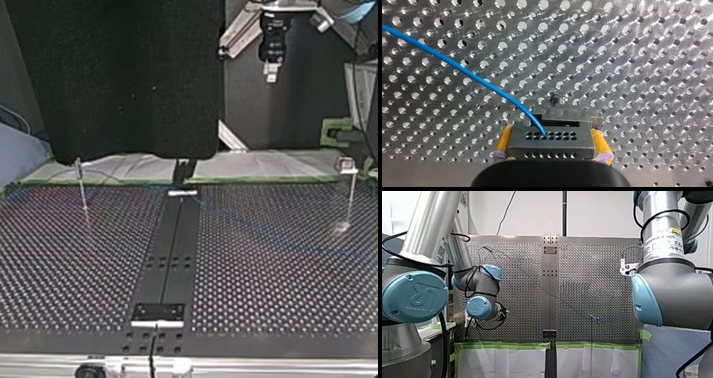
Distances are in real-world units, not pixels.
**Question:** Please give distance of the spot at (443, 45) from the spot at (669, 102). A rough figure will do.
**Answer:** 247 millimeters

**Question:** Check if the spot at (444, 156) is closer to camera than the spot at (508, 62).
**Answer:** no

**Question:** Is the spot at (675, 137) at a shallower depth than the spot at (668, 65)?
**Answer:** no

